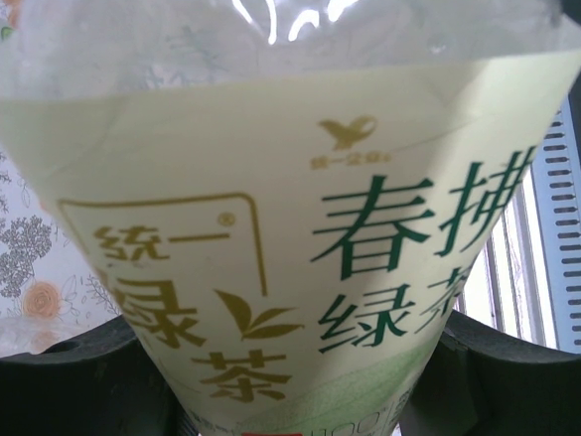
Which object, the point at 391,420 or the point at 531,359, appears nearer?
the point at 531,359

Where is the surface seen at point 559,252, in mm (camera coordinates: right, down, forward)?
(230, 30, 326)

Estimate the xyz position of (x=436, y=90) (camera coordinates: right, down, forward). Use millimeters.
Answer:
(16, -14, 42)

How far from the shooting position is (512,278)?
1.078 feet

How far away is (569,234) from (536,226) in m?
0.027

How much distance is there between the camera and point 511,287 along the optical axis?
327 millimetres

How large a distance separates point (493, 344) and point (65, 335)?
408 millimetres

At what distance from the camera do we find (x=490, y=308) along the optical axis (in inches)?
12.90

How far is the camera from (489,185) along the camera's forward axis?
0.164ft

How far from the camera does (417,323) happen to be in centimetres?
6.5

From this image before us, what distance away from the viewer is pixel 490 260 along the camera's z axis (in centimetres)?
33.4

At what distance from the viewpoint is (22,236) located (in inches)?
15.75

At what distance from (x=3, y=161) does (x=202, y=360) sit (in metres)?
0.466

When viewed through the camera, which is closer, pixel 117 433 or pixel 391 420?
pixel 117 433

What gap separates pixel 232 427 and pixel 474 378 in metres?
0.048

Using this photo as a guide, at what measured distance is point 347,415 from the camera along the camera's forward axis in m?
0.078

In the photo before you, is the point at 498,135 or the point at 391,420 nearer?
the point at 498,135

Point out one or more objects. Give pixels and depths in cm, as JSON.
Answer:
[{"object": "green-tea bottle", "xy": [279, 235], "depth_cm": 4.9}]
